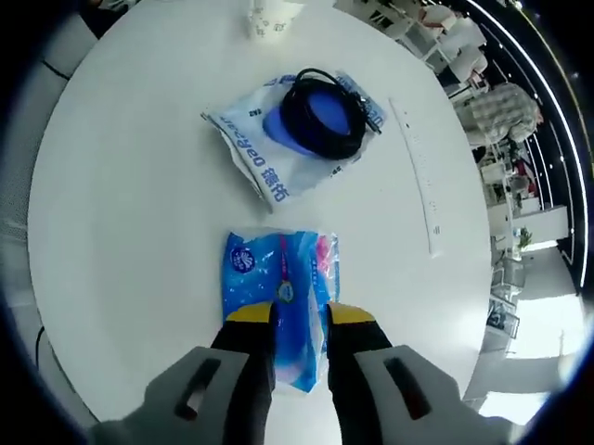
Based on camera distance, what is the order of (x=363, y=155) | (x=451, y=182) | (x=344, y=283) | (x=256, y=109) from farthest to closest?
(x=451, y=182) → (x=363, y=155) → (x=344, y=283) → (x=256, y=109)

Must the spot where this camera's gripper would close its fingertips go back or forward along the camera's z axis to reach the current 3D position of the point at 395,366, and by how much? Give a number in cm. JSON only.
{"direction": "back", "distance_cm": 7.9}

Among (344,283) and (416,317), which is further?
(416,317)

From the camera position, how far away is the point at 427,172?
0.297 m

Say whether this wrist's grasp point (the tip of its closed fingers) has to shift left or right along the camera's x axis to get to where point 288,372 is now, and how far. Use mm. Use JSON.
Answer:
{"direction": "left", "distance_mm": 20}

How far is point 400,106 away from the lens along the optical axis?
0.305 m

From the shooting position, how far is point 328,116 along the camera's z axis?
0.623ft

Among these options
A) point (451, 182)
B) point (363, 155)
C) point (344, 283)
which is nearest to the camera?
point (344, 283)

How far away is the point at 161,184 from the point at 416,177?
0.340 m

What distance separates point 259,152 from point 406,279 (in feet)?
0.786

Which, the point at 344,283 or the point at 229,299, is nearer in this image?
the point at 229,299

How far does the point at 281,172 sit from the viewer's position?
0.165m

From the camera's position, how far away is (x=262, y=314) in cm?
9.1

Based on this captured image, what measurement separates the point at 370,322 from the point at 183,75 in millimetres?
278

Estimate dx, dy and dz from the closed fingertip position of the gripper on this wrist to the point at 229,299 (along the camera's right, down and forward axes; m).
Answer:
(-0.065, 0.007, 0.008)

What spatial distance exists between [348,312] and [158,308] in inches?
5.62

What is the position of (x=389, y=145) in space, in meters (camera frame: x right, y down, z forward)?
(0.134, -0.111, 0.258)

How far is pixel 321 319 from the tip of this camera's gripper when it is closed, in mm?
16

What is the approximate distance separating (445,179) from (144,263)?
50.2 cm

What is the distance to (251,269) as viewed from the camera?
137 mm

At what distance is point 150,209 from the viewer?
12.6cm

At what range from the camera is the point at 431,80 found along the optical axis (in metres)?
0.505

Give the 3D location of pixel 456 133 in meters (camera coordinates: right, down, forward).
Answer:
(0.537, -0.296, 0.466)

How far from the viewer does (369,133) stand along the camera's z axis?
21.7cm

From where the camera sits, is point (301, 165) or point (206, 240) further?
point (301, 165)

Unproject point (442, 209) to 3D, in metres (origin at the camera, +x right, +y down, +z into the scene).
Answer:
(0.273, -0.019, 0.304)

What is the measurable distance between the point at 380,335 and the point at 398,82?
500mm
